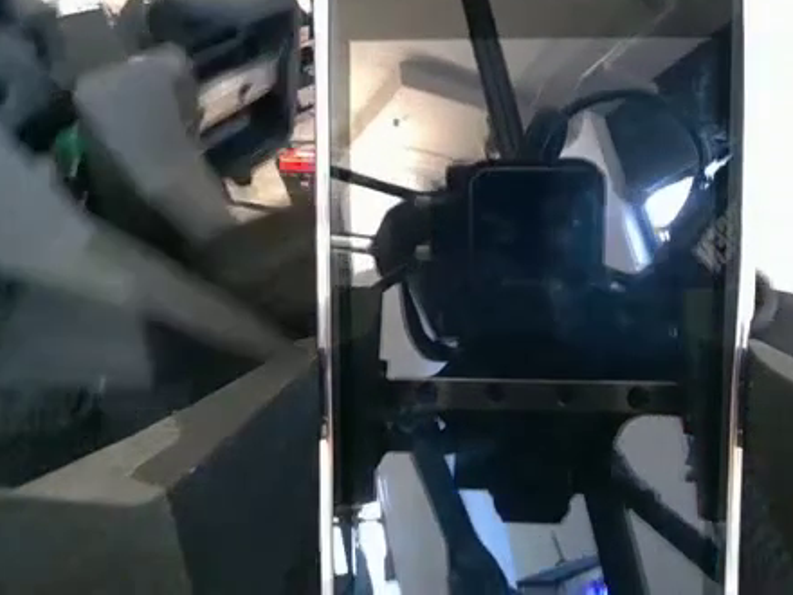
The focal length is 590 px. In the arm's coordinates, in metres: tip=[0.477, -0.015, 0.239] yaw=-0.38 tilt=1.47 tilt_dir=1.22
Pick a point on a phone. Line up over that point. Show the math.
Phone: at (536, 217)
Going straight down, the gripper lands at: (542, 385)
Offset right in the picture ≈ 0.007 m
Offset up in the picture ≈ 0.017 m
Picture right, in the arm's axes = (cos(yaw), sin(yaw)) = (cos(-0.38), sin(-0.38)) = (0.929, -0.371)
Picture up, in the arm's axes = (-sin(yaw), cos(yaw)) = (0.371, 0.929)
Move = offset right × picture right + offset up × picture up = 0.007 × (0.929, -0.371) + 0.017 × (0.371, 0.929) = (0.013, 0.013) m
New position = tip + move = (0.477, -0.015) + (0.013, 0.013) = (0.490, -0.002) m
Length of the move = √(0.013² + 0.013²) = 0.018 m
Lined up already (within 0.02 m)? 0.018 < 0.02, so yes
